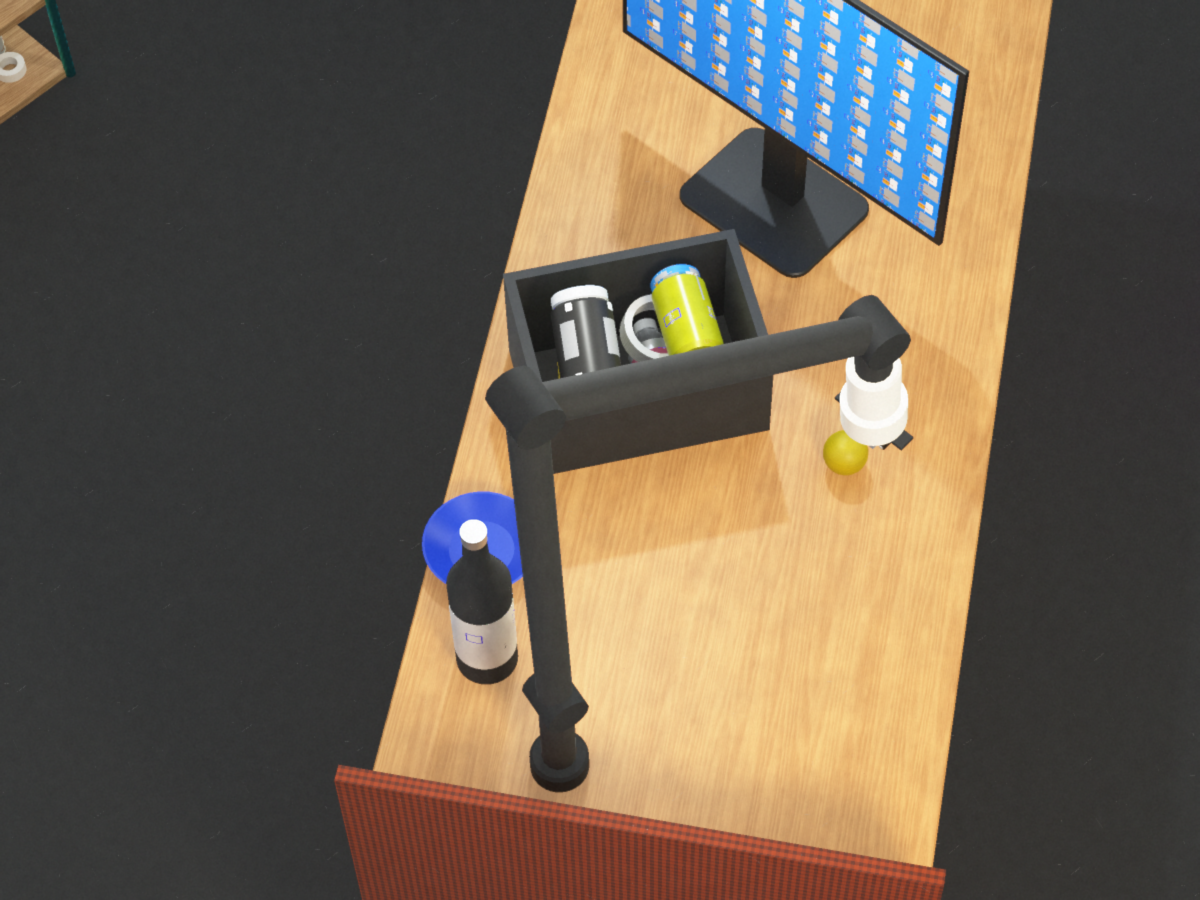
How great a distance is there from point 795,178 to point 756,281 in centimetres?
14.7

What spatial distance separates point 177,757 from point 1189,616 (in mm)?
1615

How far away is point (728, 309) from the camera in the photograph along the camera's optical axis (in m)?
3.451

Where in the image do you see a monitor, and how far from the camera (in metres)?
(817, 109), 3.360 metres

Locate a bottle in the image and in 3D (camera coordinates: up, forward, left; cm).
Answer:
(481, 610), at (-18.5, 305.8, 13.7)

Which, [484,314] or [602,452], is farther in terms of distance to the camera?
[484,314]

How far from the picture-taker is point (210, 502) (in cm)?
437.5

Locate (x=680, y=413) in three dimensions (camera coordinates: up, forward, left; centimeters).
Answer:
(4.6, 332.2, -10.1)

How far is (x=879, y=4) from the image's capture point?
3786mm

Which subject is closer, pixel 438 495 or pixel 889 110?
pixel 889 110

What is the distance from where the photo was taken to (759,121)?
136.90 inches

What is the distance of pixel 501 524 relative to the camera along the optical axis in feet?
10.921

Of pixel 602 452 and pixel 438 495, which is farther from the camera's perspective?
pixel 438 495

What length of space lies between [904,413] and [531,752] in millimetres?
625

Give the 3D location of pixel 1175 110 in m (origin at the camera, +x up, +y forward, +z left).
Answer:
(0.612, 4.785, -1.038)

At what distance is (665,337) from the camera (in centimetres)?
331.2

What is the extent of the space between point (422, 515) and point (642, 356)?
1.083 m

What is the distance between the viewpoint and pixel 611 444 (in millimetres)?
3346

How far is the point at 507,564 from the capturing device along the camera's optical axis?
3299mm
